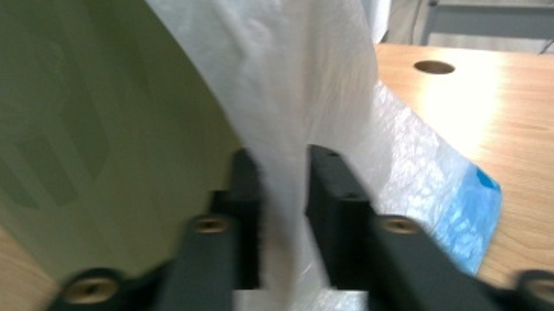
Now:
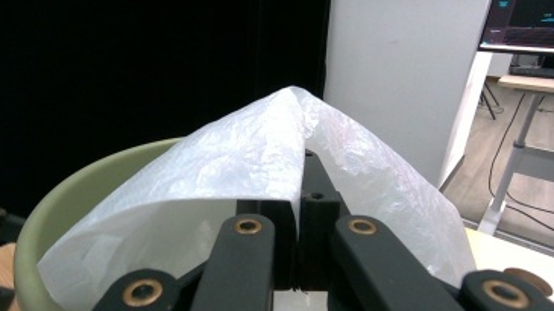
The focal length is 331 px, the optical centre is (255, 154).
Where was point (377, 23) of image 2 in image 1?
out of view
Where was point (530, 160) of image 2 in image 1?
[443, 17]
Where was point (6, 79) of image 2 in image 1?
out of view
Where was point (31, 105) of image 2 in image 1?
out of view
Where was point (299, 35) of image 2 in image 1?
out of view
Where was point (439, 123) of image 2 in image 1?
out of view
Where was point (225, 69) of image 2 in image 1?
out of view
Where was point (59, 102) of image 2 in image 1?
out of view
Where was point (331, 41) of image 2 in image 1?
out of view
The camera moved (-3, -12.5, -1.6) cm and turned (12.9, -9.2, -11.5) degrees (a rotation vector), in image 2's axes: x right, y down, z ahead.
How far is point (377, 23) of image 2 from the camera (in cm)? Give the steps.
Match in image 1: out of view, so can't triangulate
Depth by eye ≈ 171.0 cm
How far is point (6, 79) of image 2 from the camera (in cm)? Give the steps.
Match in image 1: out of view, so can't triangulate
Depth by eye ≈ 99.5 cm
